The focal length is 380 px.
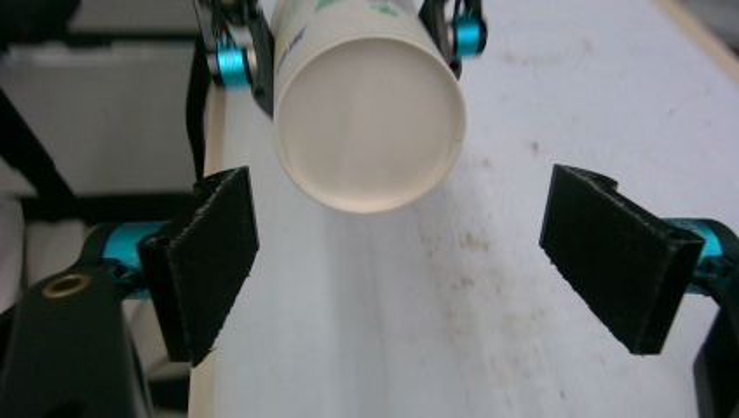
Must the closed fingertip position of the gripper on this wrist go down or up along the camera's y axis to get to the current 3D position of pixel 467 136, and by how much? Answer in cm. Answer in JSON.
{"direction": "up", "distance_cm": 7.1}

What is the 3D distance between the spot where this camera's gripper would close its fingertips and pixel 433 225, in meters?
0.167

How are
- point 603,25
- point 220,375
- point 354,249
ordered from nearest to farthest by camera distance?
point 220,375
point 354,249
point 603,25

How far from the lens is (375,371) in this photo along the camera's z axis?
8.68 inches

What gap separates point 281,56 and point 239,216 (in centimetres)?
6.4

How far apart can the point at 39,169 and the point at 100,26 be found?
110.0 centimetres

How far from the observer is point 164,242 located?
0.066 meters

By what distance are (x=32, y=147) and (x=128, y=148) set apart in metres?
0.618

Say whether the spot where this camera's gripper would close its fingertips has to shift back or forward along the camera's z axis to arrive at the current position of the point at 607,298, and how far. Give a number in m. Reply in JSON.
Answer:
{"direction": "back", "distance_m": 0.029}

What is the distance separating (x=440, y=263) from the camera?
259 millimetres

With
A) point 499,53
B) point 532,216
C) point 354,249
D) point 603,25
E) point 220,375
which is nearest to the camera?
point 220,375

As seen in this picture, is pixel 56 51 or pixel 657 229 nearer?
pixel 657 229

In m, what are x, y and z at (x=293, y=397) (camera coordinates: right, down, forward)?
(-0.042, 0.105, 0.211)

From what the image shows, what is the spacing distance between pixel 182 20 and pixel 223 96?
1317 mm

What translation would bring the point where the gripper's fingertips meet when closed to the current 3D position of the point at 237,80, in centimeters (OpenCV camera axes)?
(-5.9, -5.8, 3.3)

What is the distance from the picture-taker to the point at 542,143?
32.3 centimetres

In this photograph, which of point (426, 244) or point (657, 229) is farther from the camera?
point (426, 244)

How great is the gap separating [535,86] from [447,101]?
295 millimetres

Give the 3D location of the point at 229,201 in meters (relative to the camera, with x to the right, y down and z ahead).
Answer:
(-0.032, -0.002, 0.086)

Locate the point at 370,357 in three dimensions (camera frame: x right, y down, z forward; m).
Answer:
(0.001, 0.088, 0.225)

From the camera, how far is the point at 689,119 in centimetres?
34.7

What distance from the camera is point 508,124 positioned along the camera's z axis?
0.334 metres

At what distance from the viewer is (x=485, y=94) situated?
0.353 metres

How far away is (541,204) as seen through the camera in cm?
28.9

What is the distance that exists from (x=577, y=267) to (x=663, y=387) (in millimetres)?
201

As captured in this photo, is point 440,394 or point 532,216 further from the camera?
point 532,216

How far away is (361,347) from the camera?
22.8cm
